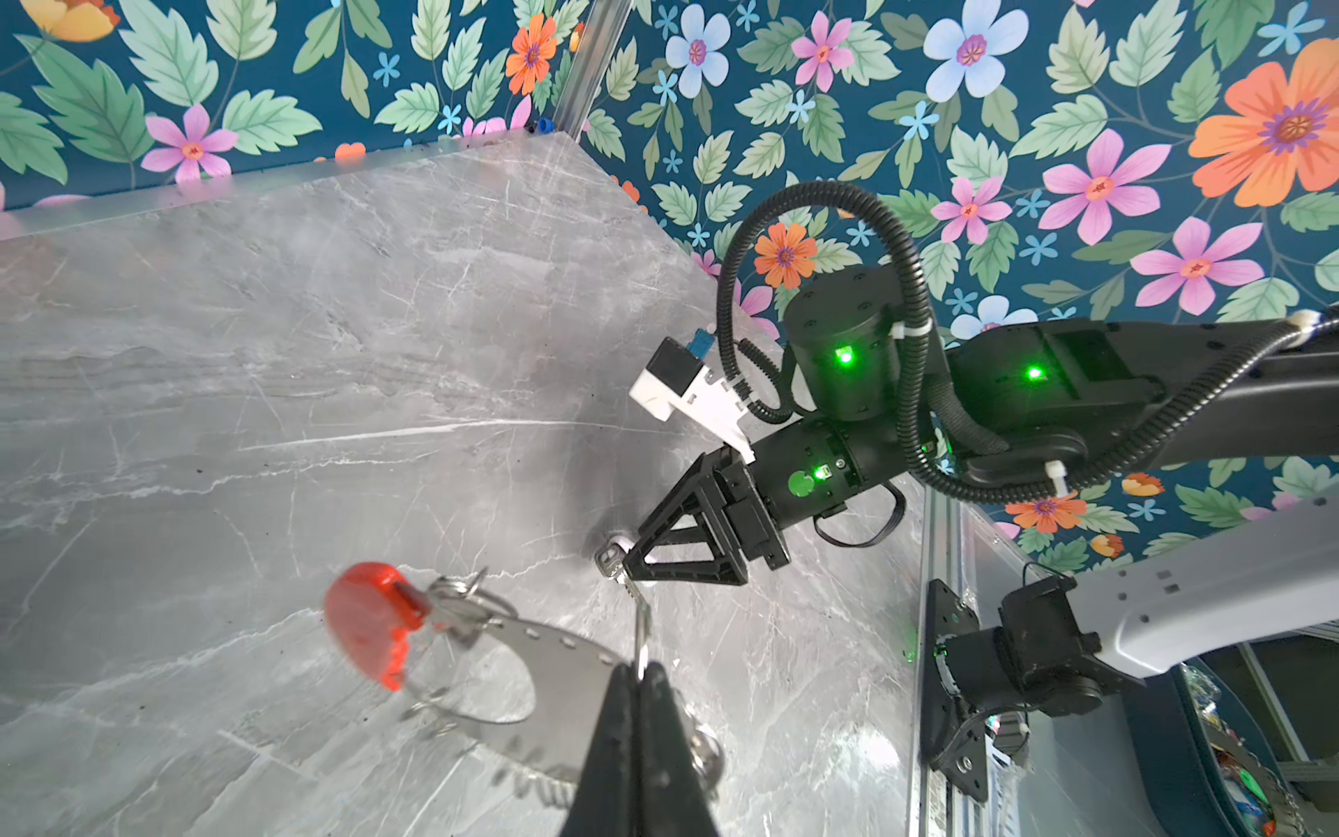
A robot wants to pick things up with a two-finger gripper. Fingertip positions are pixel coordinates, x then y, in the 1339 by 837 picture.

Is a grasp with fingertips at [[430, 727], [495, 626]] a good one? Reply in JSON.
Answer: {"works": false, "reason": "misses"}

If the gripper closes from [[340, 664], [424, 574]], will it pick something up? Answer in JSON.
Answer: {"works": true}

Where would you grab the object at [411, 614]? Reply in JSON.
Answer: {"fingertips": [[331, 568], [422, 656]]}

